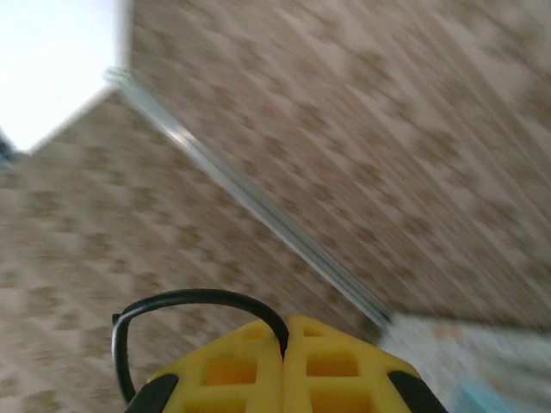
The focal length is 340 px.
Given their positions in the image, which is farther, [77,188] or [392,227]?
[77,188]

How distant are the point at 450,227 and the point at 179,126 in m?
0.631

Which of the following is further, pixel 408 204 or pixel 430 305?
pixel 430 305

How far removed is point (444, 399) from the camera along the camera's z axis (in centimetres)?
64.6

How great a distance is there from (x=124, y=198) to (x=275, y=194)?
344mm

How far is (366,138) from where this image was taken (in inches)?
19.83

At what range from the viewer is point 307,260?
912 mm

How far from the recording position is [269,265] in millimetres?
871

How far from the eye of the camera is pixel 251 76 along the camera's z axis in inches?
21.43

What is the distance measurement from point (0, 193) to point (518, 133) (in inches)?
34.12

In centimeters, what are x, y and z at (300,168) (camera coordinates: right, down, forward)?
(4.4, -7.6, 67.1)

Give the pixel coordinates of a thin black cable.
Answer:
[198, 294]

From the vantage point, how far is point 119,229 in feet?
2.422

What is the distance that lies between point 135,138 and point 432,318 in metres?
0.830

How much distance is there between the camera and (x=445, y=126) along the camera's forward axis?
41.1 cm

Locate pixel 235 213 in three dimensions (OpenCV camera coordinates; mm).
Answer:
(-108, 19, 856)

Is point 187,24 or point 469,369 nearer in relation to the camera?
point 187,24

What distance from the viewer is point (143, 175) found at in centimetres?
77.9
